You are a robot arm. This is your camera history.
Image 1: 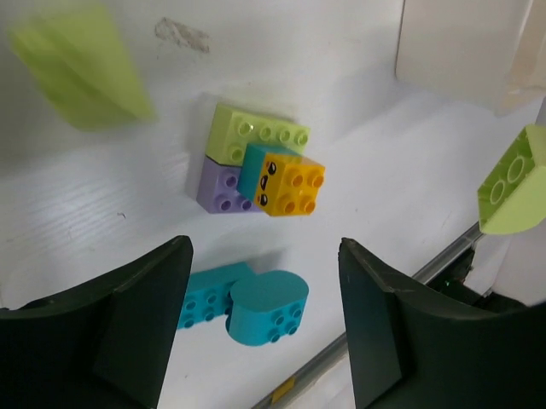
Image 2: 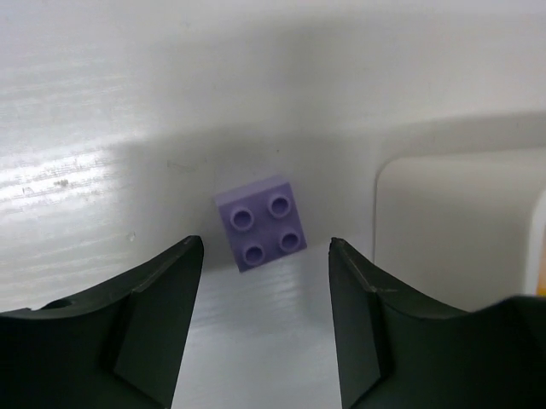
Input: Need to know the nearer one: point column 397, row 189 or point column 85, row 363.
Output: point column 85, row 363
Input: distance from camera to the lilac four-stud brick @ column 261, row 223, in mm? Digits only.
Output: 136
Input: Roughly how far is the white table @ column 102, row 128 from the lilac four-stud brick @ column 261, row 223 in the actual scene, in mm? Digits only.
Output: 74
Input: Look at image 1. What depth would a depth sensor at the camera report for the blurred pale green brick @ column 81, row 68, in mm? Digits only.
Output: 153
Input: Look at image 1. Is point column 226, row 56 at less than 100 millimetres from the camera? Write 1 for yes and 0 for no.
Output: 0
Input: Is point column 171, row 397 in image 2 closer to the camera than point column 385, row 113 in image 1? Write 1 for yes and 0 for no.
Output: 1
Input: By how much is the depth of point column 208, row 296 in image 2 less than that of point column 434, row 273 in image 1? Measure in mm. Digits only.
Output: 380
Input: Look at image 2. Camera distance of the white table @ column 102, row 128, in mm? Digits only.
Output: 133
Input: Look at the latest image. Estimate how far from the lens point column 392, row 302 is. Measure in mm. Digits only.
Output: 75
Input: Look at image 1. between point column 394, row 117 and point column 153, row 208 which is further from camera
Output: point column 394, row 117
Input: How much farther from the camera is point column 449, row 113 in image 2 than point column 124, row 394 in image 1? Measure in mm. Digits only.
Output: 83
